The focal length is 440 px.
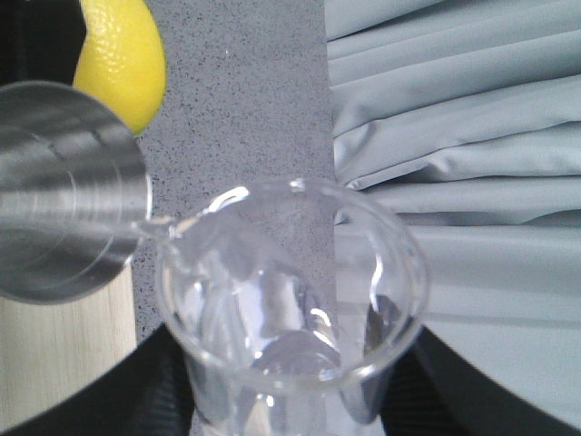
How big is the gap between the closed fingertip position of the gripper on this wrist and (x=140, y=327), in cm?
22.6

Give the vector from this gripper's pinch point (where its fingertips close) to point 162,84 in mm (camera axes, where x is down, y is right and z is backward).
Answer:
(-96, -69, -115)

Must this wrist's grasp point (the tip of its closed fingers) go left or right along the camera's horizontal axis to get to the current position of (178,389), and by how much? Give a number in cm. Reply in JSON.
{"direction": "left", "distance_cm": 2.4}

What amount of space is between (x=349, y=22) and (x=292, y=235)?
0.499 metres

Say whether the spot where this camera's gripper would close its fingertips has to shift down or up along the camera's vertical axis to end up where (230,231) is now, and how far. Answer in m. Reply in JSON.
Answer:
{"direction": "up", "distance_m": 0.027}

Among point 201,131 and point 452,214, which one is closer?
point 201,131

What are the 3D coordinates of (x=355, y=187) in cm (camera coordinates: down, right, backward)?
(-2.6, 7.6, -54.7)

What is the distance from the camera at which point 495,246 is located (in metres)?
0.466

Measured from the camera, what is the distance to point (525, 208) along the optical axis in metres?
0.444

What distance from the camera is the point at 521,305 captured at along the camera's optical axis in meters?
0.498

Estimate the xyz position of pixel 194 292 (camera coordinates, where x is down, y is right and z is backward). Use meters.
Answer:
(0.016, -0.018, -0.083)

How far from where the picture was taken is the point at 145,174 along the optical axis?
0.109 metres

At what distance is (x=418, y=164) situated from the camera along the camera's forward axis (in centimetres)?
48.6

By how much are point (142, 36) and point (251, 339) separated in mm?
176

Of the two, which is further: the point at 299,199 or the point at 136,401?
the point at 299,199

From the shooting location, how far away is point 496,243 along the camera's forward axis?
46.4cm

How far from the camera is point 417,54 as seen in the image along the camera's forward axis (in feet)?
1.612

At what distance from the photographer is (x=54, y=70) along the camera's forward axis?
0.112 meters

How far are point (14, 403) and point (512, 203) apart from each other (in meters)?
0.434

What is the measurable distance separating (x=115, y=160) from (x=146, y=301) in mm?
226

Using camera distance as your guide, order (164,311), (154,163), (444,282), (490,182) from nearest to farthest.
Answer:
(164,311) < (154,163) < (490,182) < (444,282)

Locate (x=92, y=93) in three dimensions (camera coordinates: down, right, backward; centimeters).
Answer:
(-5.3, -9.3, -20.7)

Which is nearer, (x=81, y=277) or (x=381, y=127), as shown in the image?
(x=81, y=277)

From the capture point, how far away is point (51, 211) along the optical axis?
11.3 cm

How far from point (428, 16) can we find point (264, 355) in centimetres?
51.0

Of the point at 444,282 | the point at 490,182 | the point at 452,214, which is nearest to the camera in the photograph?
the point at 490,182

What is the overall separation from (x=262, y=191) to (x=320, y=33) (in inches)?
19.61
